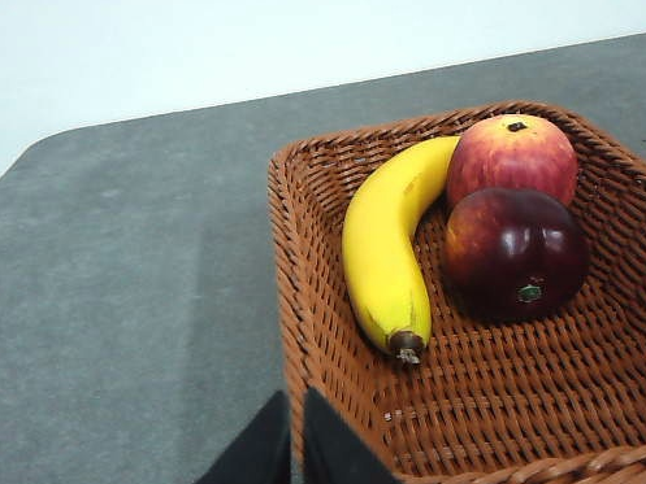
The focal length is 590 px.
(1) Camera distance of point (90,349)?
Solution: Its depth is about 13 in.
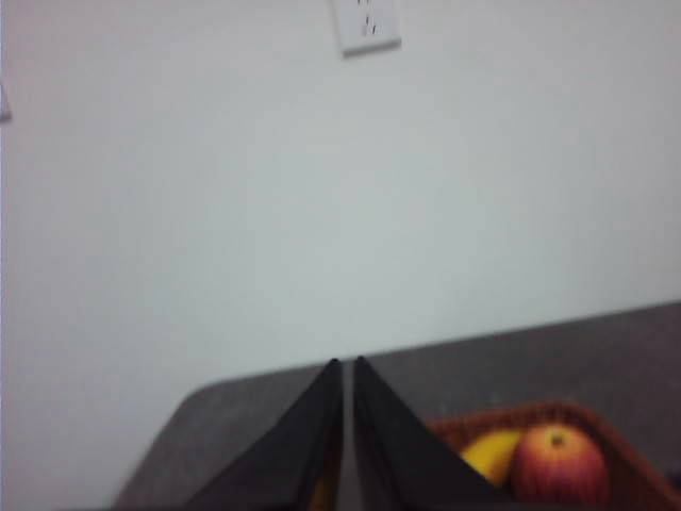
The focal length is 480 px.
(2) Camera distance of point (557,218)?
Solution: Its depth is about 30 in.
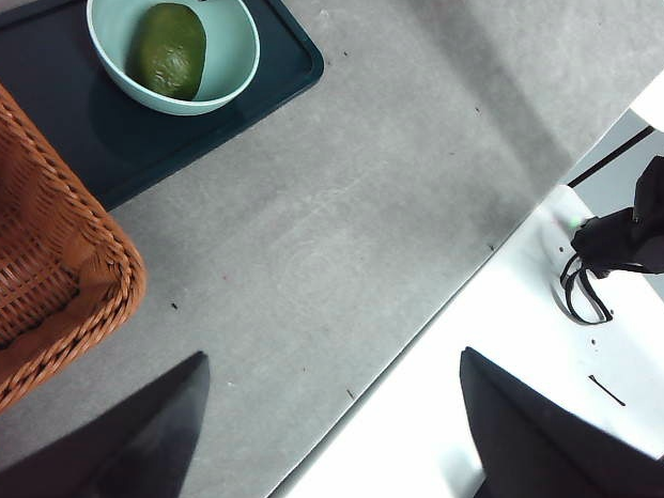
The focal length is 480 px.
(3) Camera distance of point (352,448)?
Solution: Its depth is about 15 in.
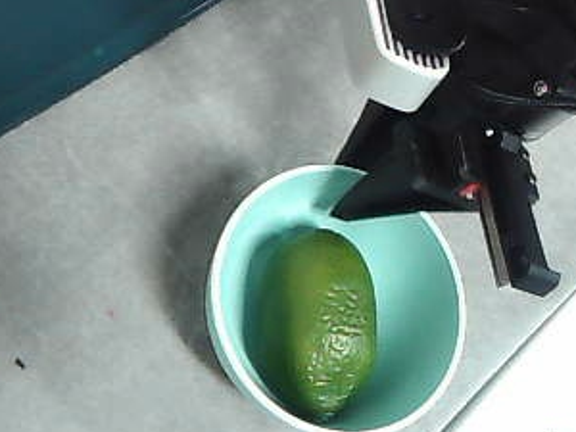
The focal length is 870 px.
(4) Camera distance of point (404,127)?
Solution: Its depth is about 13 in.
